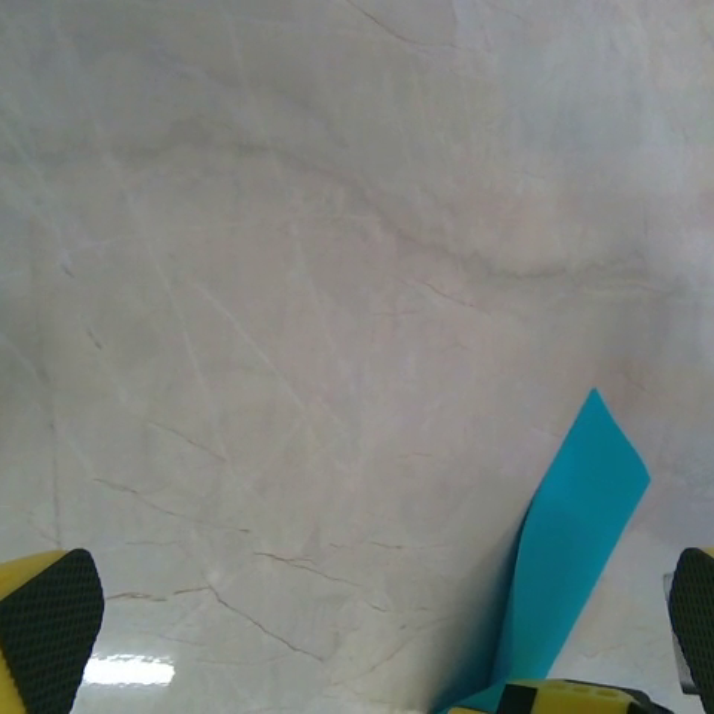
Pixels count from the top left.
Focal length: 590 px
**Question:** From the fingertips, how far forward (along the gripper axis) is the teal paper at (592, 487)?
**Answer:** 178 mm

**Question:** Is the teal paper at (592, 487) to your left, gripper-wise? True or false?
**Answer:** false

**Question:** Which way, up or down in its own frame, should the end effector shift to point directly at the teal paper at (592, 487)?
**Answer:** down

